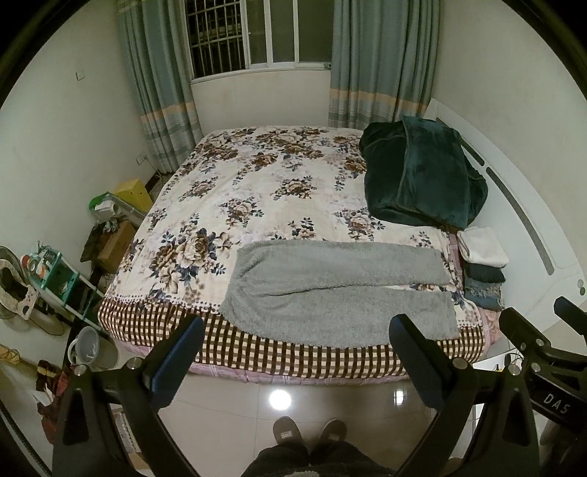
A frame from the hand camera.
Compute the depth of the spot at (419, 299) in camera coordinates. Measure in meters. 0.773 m, roughly.
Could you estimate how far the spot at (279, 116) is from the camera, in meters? Maybe 1.844 m.
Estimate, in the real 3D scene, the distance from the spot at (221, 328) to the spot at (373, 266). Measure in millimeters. They're about 640 mm apart.
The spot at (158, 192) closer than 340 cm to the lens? Yes
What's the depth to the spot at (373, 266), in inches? It's 34.8 in away.
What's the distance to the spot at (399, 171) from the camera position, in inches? Its depth is about 38.7 in.
